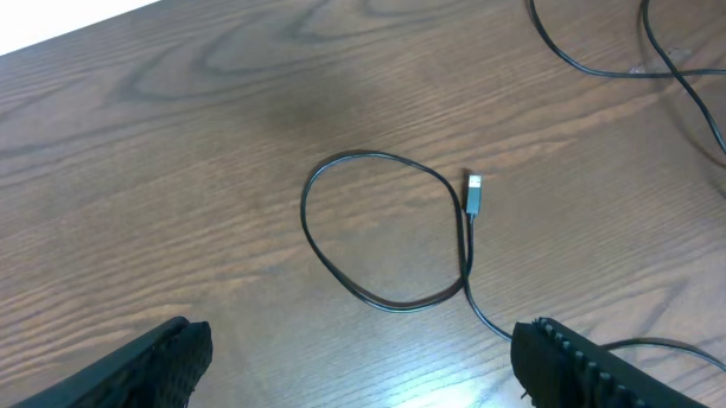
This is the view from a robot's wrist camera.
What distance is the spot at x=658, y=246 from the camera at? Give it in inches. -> Depth: 16.0 in.
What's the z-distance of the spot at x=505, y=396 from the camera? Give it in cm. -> I'd estimate 37.4 cm.
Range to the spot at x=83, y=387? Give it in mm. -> It's roughly 61 mm from the lens.
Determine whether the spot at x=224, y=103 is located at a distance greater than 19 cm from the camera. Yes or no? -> yes
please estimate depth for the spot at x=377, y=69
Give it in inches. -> Around 17.4 in.
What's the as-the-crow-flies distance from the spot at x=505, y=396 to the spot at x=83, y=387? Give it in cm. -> roughly 39.7 cm
